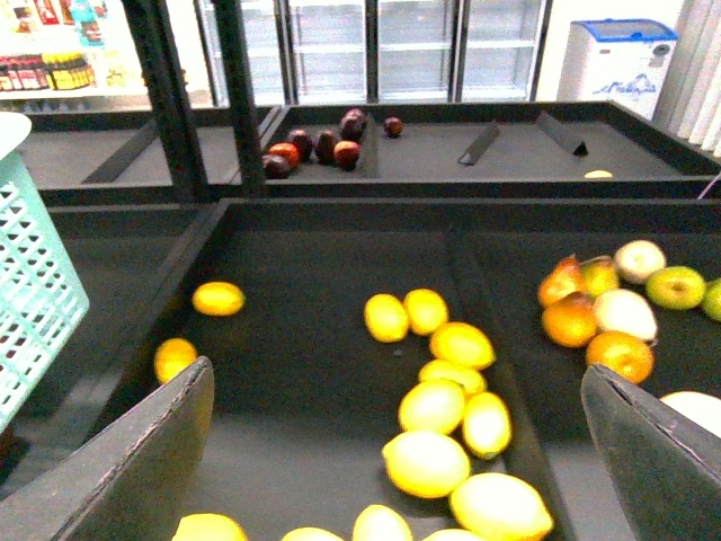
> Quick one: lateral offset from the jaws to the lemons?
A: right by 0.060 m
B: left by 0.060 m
A
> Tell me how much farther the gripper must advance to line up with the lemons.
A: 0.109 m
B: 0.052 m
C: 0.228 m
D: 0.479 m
C
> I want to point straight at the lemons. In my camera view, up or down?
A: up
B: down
B
